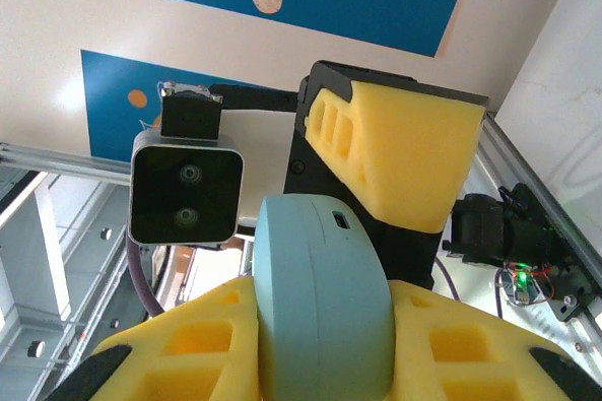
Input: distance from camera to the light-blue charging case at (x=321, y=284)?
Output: ~7.6cm
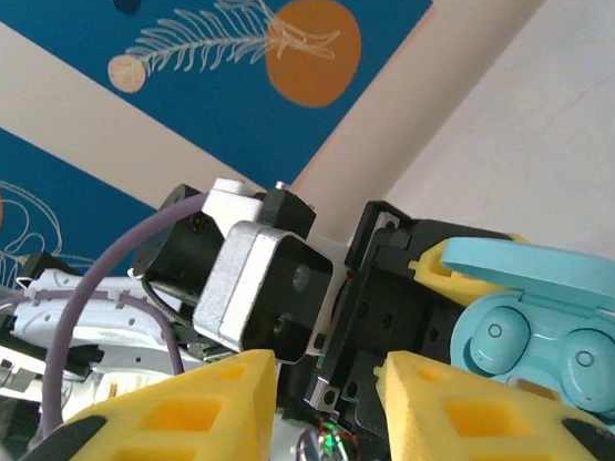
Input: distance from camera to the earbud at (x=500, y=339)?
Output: ~13.4cm
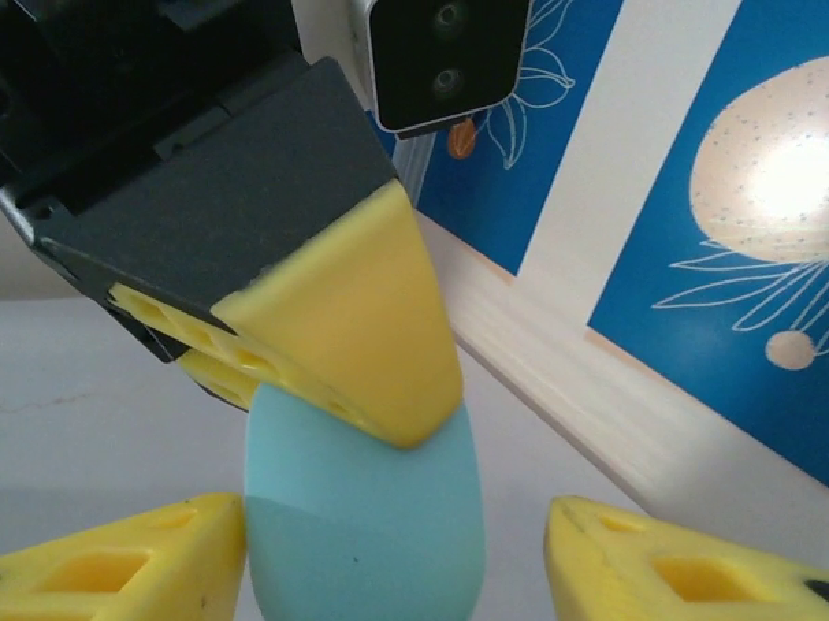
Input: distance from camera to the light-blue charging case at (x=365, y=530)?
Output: ~8.6cm
